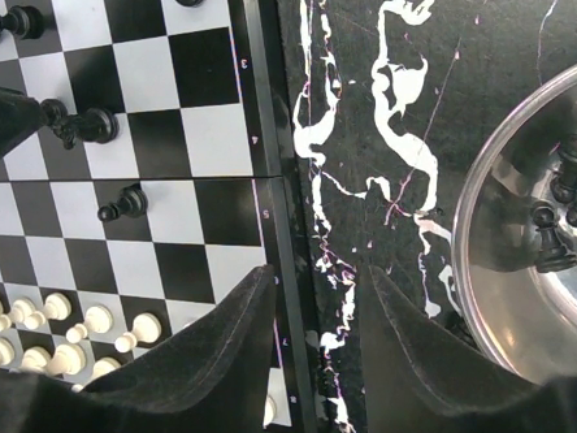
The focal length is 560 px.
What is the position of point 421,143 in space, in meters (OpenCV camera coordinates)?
(0.054, -0.030, 0.225)

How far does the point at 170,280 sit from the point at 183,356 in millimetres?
207

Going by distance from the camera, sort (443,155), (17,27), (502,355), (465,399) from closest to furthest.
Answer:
(465,399) → (502,355) → (443,155) → (17,27)

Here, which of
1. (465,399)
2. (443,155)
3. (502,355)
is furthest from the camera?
(443,155)

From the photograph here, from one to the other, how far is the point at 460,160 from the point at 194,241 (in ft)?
0.428

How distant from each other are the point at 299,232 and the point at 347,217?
0.023m

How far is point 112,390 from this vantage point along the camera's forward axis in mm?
72

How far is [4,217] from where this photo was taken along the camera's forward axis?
33.5cm

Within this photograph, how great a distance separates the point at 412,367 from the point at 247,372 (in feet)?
0.085

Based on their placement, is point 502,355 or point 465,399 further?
point 502,355

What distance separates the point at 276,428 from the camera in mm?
289

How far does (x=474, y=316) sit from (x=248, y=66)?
0.435ft

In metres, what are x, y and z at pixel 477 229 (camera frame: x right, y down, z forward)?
(0.066, 0.004, 0.192)

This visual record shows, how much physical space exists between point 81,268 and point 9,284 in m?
0.067

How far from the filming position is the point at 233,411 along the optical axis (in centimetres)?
7.7

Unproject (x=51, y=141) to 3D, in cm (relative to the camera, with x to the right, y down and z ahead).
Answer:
(-12.2, -3.9, 29.7)

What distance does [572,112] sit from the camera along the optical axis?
181mm

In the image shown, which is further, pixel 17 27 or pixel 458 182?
pixel 17 27

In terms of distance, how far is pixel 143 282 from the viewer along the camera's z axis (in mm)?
299

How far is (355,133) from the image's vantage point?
0.237 metres

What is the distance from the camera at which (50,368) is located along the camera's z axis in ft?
1.132

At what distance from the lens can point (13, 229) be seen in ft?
1.097

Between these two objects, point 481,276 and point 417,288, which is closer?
point 481,276
